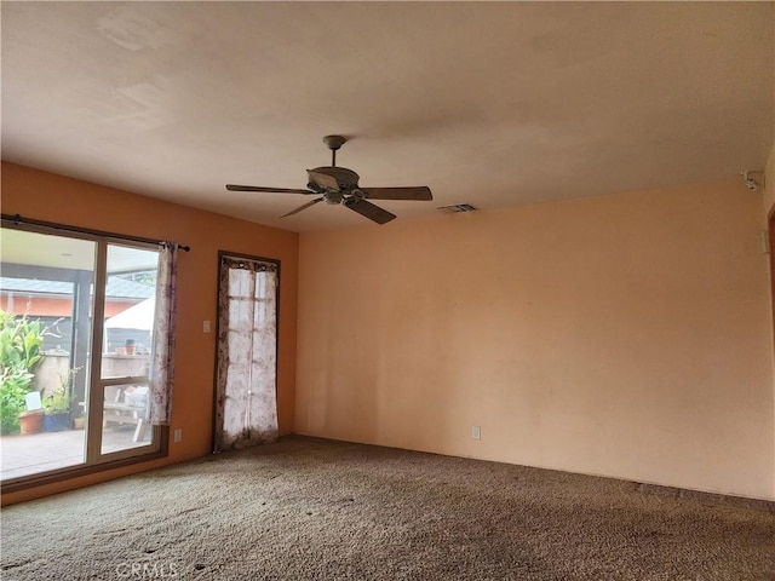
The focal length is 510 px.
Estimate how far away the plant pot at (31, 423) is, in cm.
387.9
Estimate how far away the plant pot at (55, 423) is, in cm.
402.0
